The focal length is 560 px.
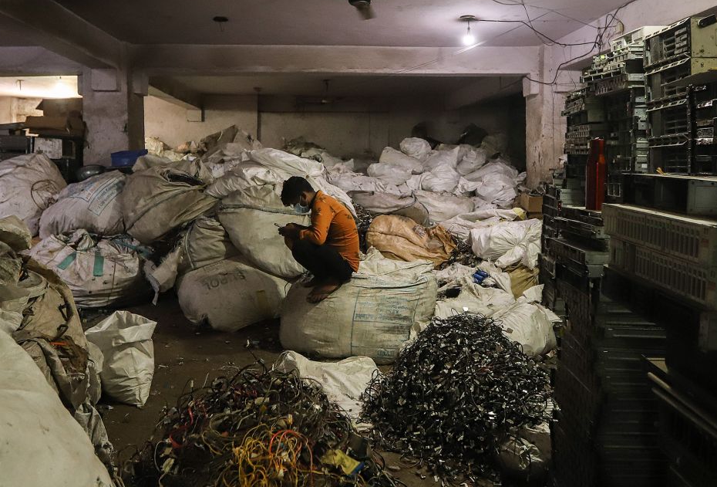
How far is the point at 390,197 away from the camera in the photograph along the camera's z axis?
571 centimetres

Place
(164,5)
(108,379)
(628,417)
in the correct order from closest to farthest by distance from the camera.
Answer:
(628,417), (108,379), (164,5)

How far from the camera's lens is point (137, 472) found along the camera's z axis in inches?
73.6

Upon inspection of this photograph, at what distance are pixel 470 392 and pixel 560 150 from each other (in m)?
4.34

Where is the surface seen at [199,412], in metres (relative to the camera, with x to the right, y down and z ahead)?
(-0.54, 0.58, 1.93)

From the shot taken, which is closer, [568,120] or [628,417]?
[628,417]

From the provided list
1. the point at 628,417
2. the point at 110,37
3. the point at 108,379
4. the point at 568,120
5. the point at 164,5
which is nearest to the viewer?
the point at 628,417

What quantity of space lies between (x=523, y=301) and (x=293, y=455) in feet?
8.58

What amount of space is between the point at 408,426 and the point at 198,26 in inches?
172

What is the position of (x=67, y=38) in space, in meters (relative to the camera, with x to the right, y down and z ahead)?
(-2.42, -1.70, 4.65)

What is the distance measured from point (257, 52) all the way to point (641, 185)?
5191 mm

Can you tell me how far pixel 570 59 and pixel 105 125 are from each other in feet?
16.0

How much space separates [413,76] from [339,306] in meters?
3.74

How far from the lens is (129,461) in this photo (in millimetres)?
1923

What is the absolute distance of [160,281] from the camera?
418 cm

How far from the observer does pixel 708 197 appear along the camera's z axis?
124 centimetres

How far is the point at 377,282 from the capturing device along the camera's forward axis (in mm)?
3363

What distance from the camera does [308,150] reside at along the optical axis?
8.94 meters

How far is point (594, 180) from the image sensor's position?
229 cm

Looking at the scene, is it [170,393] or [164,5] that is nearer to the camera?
[170,393]

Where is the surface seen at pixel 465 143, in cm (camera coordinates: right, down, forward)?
(156, -146, 823)

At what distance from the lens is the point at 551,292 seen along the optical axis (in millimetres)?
4131
